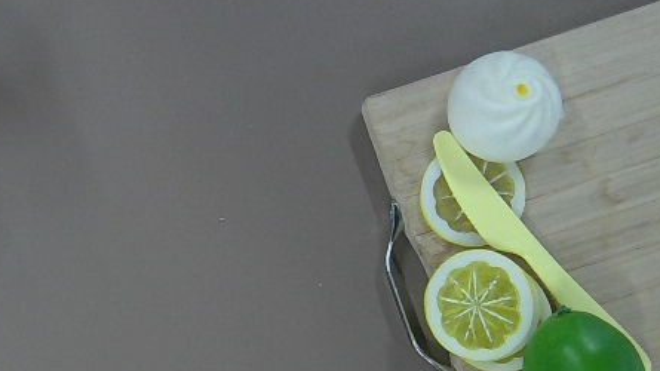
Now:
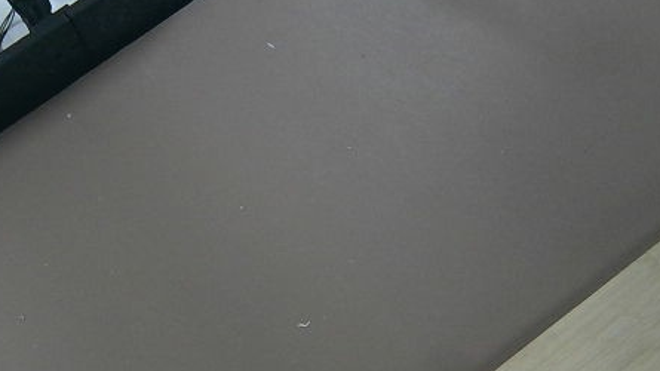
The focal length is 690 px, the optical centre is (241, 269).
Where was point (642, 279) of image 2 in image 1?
out of view
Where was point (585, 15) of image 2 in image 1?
out of view
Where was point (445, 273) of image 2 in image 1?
out of view
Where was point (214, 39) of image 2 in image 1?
out of view
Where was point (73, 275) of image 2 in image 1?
out of view
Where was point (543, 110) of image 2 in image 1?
out of view
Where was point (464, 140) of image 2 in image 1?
out of view
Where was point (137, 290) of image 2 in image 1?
out of view
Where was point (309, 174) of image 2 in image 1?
out of view
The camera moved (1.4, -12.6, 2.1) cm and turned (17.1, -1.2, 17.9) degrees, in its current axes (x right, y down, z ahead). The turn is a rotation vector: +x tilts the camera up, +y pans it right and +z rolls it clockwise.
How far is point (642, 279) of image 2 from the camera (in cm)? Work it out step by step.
Match in image 1: out of view, so can't triangulate
Depth: about 40.7 cm
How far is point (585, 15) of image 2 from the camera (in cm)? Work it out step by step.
Match in image 1: out of view, so can't triangulate
Depth: about 49.1 cm
